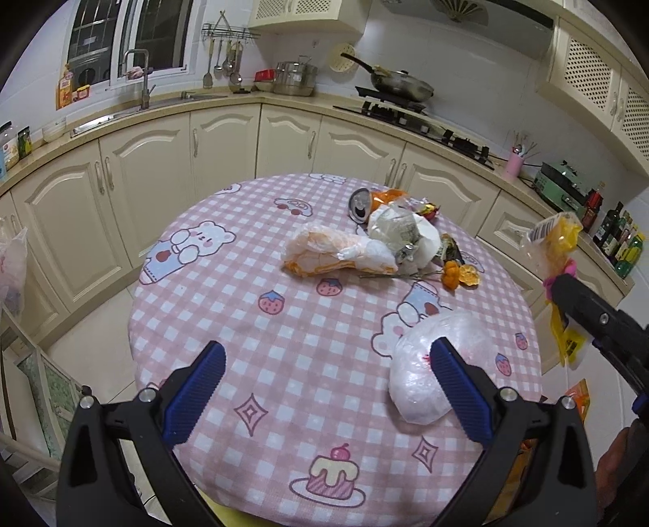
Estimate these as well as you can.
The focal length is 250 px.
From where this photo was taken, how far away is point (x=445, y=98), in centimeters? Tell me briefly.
Approximately 103.1 centimeters.
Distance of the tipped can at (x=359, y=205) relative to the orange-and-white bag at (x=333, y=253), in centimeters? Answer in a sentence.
My estimate is 14.3 centimeters.
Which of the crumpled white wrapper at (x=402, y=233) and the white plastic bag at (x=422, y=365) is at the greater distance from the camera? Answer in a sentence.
I think the crumpled white wrapper.
